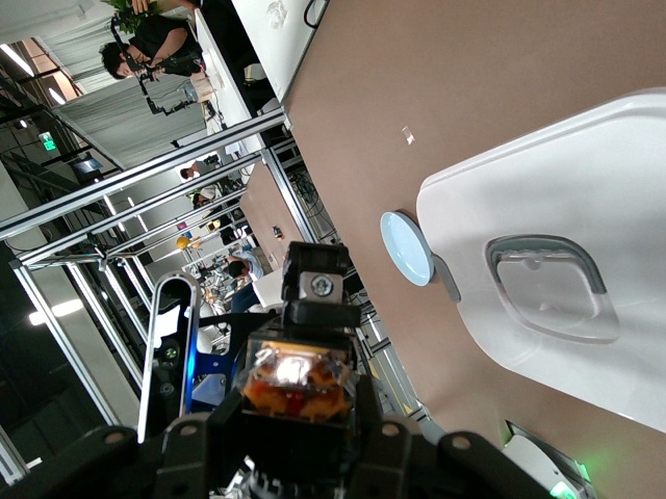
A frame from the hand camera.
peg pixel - not in the image
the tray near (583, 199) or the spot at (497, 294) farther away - the spot at (497, 294)
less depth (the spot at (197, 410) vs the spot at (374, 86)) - the spot at (197, 410)
